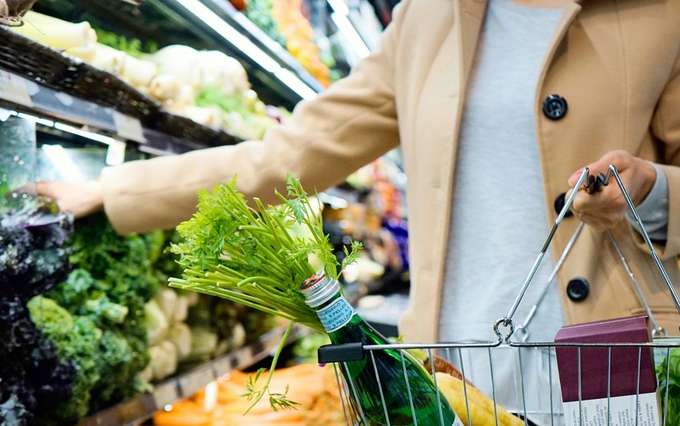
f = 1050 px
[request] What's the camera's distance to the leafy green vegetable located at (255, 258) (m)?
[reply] Judging by eye, the leafy green vegetable located at (255, 258) is 0.97m from the camera.
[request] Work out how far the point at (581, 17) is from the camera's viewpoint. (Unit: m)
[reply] Along the camera's viewing axis, the point at (581, 17) is 1.43m out.
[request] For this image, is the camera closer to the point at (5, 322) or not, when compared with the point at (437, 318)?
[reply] yes
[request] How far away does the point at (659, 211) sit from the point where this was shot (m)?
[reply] Measured from the camera, the point at (659, 211) is 1.27m away.
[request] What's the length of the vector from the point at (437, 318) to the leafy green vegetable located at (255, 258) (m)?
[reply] The point at (437, 318) and the leafy green vegetable located at (255, 258) sit about 0.52m from each other.
